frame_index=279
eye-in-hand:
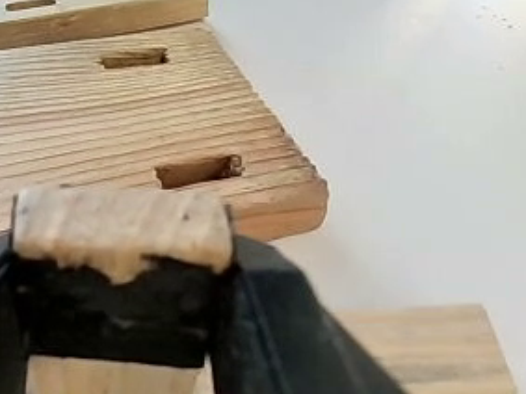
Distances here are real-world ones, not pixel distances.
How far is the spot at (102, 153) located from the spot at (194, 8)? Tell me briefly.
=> Best guess: 11.8 cm.
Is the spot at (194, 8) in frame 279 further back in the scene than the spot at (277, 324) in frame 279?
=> yep
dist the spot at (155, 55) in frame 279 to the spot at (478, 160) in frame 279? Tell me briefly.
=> They're about 15.6 cm apart.
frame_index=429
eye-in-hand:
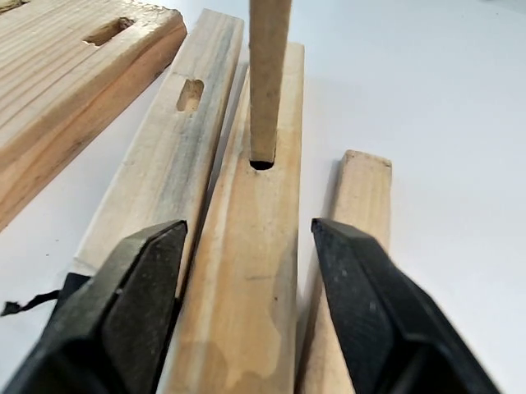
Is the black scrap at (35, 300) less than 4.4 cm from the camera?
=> nope
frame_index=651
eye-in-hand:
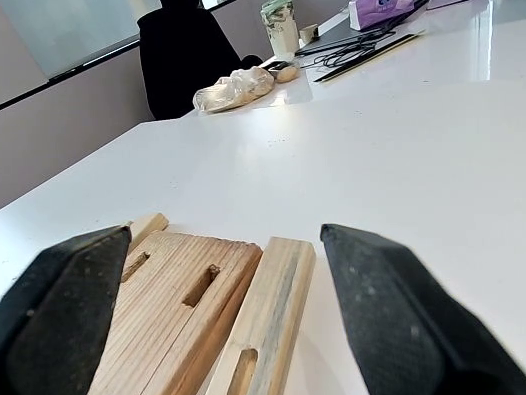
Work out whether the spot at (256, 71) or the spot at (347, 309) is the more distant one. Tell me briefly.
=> The spot at (256, 71) is further away.
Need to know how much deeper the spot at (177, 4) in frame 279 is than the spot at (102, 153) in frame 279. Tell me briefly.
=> It's 7.7 cm farther away.
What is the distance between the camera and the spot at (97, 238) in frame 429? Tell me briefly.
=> It's about 9.9 cm away.
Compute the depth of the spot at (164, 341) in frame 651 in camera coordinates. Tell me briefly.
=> Roughly 18.3 cm from the viewpoint.
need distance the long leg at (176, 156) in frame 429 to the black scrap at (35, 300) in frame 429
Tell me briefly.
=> approx 8.3 cm
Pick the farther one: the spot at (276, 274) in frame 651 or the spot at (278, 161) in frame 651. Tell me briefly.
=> the spot at (278, 161) in frame 651
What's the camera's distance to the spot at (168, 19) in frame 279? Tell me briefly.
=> About 28.5 cm from the camera.
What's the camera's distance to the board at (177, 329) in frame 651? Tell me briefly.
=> Close to 18.9 cm.
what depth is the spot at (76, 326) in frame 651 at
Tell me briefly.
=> Roughly 6.5 cm from the viewpoint.
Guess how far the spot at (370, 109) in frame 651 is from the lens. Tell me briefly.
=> Somewhere near 43.3 cm.
